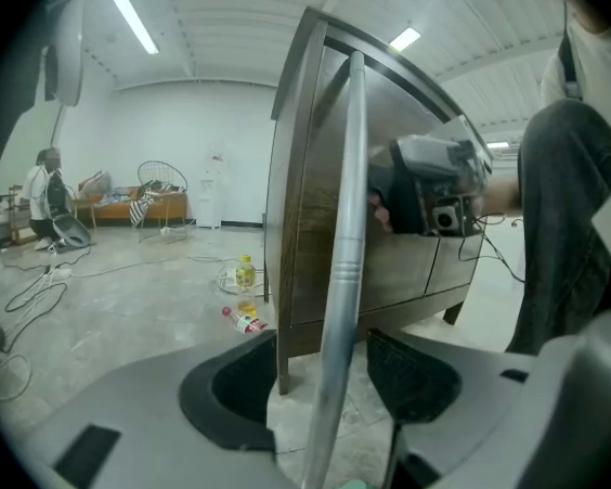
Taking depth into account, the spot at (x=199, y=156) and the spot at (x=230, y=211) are 1.14 metres apart.
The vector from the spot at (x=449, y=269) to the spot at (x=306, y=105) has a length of 0.55 metres.
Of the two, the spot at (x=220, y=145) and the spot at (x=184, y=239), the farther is the spot at (x=220, y=145).
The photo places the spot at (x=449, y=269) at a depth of 0.38 metres.
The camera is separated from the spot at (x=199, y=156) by 2.48 metres.
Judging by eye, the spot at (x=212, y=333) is 0.46 metres from the camera.
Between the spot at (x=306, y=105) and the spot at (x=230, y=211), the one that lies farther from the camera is the spot at (x=230, y=211).
